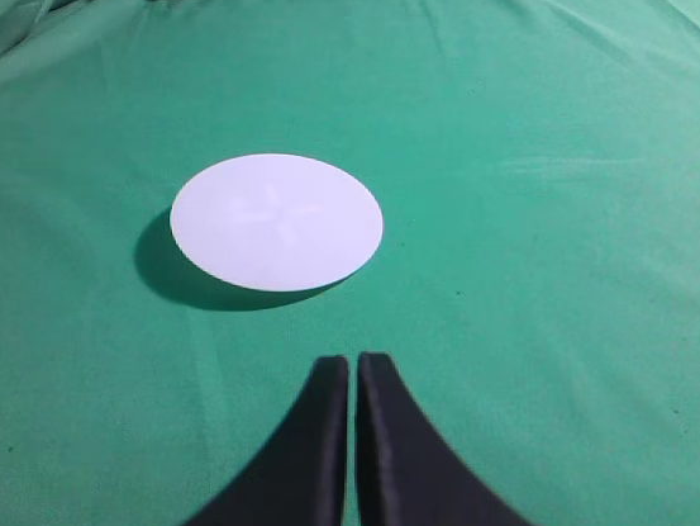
I need to know: is the flat white round plate at (277, 222) over 21 cm from the camera? True or false?
true

I need to know: is point (9, 23) over 90 cm from the camera? True or false?
false

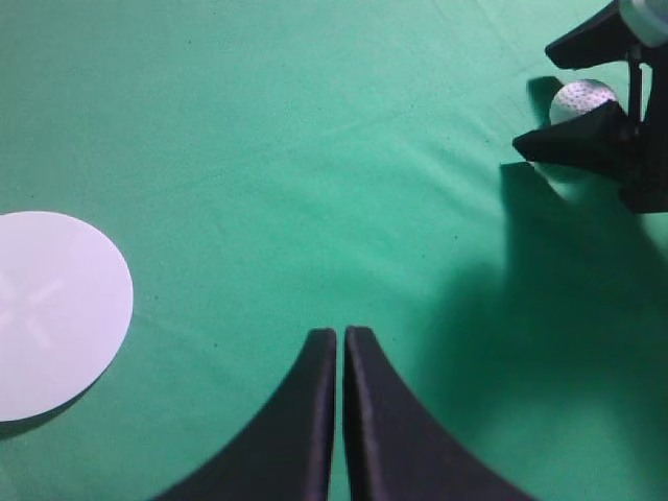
I need to know: is point (306, 241) over 76 cm from the camera? True or false?
false

I need to know: is point (609, 447) over 50 cm from the camera? True or false?
false

